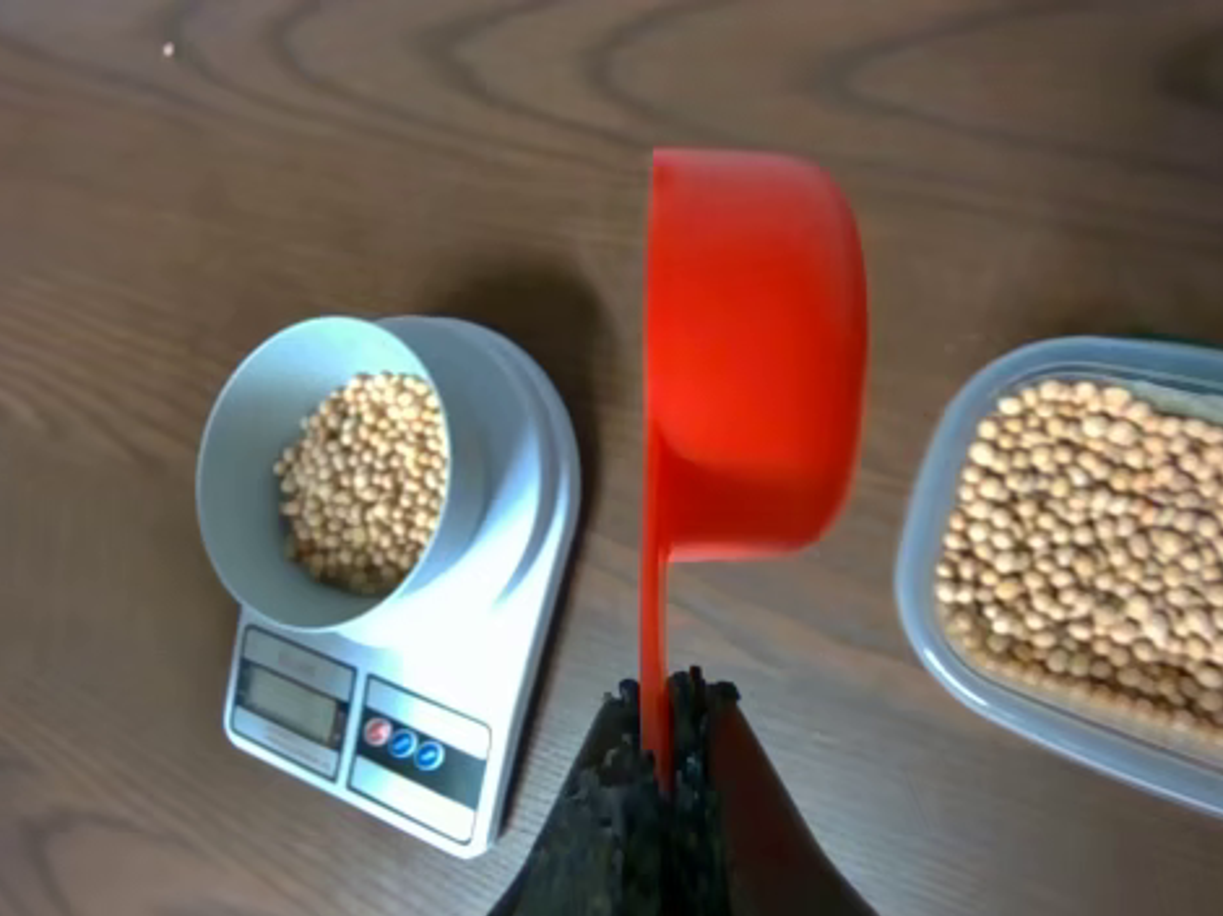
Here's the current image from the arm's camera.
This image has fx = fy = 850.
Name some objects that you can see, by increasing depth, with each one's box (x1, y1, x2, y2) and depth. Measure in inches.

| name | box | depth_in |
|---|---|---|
| white bowl | [195, 317, 484, 643] | 13.7 |
| white digital kitchen scale | [224, 317, 580, 856] | 14.3 |

